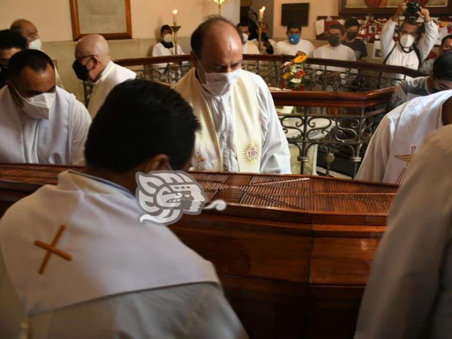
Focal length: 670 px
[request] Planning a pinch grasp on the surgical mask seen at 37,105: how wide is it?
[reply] Roughly 0.5 feet.
